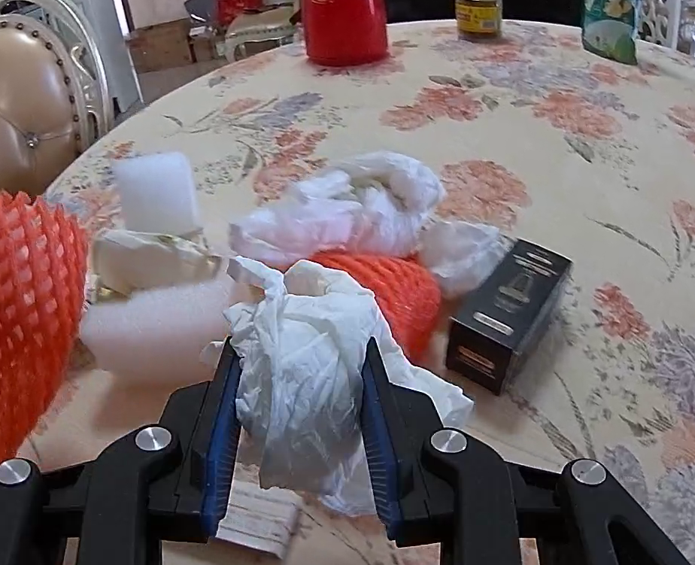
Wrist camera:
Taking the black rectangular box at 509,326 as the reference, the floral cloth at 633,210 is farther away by 127 millimeters.
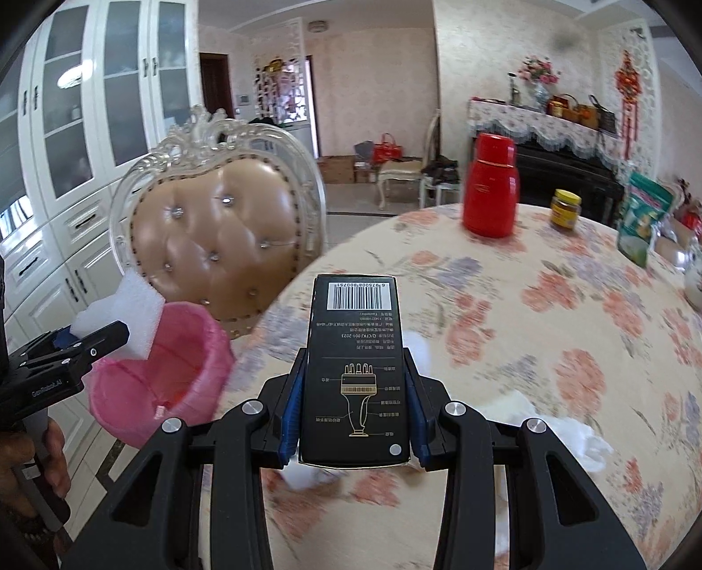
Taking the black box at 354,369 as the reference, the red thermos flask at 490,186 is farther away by 418 millimeters.
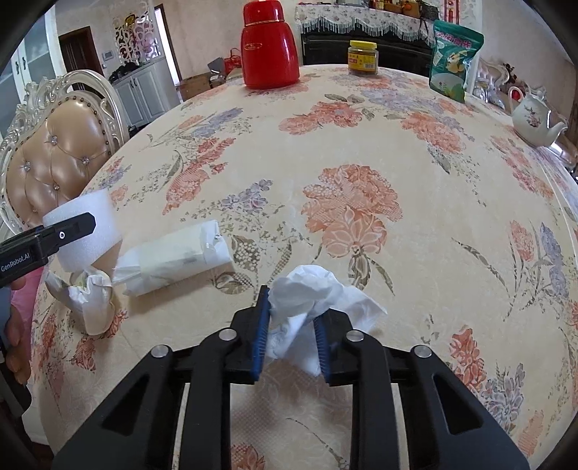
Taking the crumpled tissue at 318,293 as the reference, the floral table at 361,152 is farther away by 133 millimeters.
